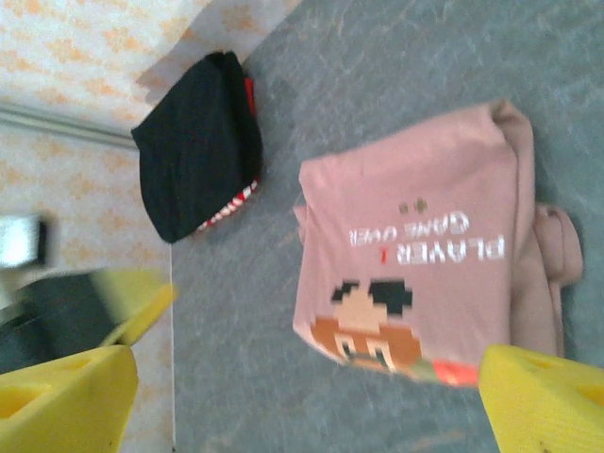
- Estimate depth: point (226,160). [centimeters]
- 49.5 centimeters
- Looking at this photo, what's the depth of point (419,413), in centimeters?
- 31.3 centimeters
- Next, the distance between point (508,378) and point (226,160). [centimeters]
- 45.6 centimeters
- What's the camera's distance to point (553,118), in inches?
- 10.1 inches
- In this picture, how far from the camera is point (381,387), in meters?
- 0.344 meters
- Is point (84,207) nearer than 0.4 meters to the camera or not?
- no
